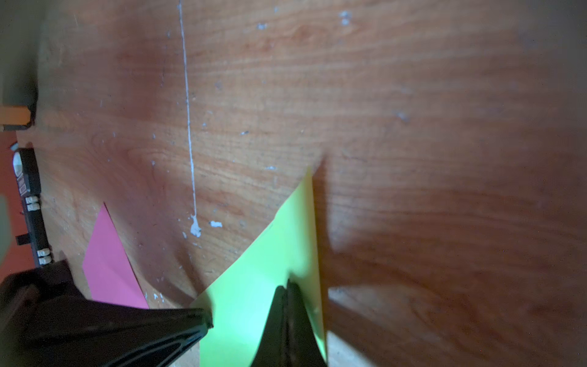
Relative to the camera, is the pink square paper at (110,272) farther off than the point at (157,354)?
Yes
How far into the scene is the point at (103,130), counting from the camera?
Around 18.6 cm
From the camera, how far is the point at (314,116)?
Around 8.3 cm
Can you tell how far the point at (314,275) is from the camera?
Around 9.0 cm
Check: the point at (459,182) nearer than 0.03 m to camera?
No
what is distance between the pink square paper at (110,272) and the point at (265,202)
Around 22.5 cm
